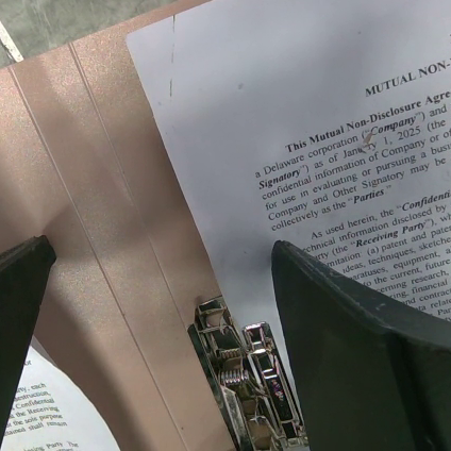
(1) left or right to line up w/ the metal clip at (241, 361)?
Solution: right
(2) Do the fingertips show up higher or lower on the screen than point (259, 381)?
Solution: higher
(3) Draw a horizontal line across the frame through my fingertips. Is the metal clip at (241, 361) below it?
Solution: yes
